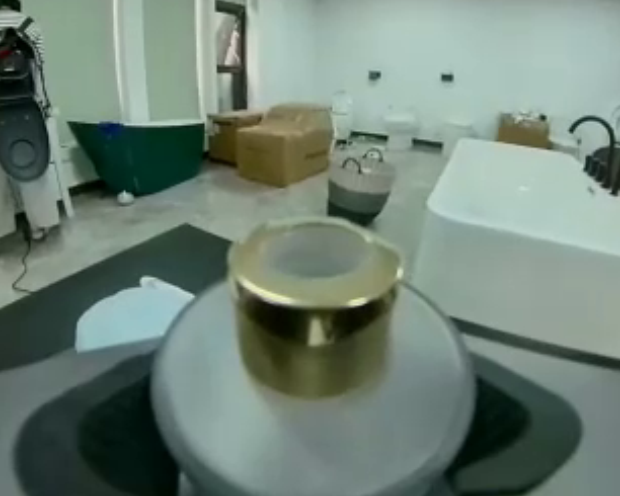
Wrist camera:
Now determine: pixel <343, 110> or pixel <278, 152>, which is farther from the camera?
pixel <343, 110>
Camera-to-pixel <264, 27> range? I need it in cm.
approx. 334 centimetres
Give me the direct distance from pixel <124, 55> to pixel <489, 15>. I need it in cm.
approx. 434 centimetres
